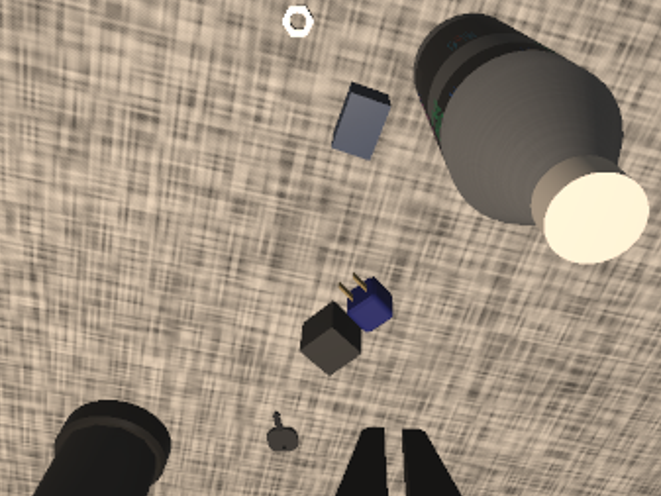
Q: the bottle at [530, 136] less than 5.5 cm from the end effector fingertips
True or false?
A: false
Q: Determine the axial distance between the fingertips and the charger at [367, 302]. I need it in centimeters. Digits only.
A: 22.2
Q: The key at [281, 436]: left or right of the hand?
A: left
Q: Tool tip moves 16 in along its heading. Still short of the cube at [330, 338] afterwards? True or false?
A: false
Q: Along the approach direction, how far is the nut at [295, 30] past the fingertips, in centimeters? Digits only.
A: 23.1
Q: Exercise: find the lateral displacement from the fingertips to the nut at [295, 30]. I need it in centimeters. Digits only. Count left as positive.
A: 4.7
